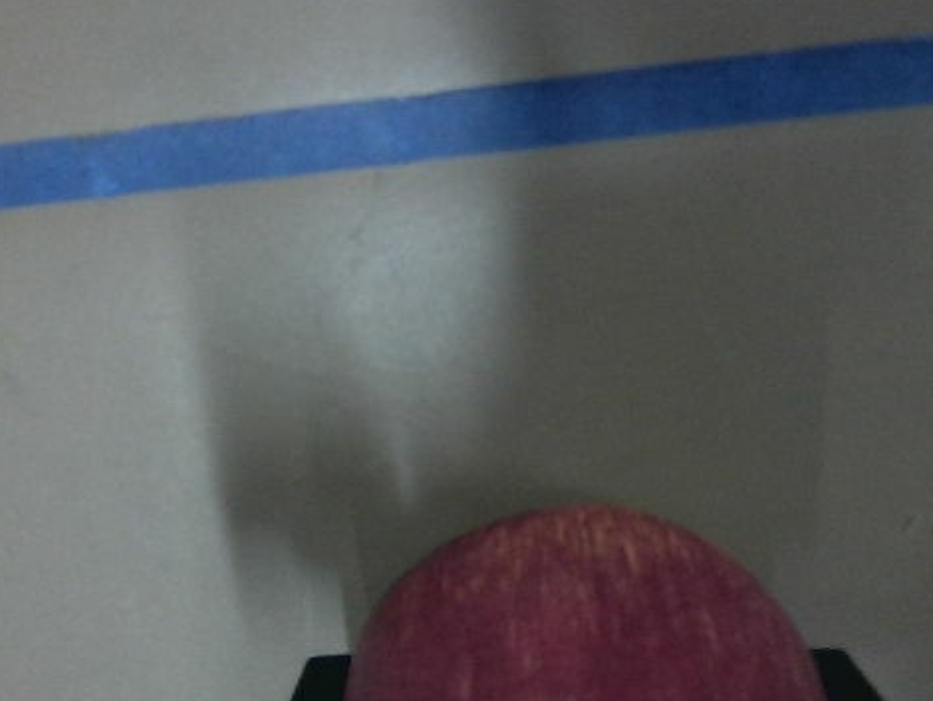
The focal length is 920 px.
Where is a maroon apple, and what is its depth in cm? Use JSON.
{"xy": [578, 672], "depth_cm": 11.7}
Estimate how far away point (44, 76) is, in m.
0.142
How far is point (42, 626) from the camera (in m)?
0.168
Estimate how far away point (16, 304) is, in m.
0.152
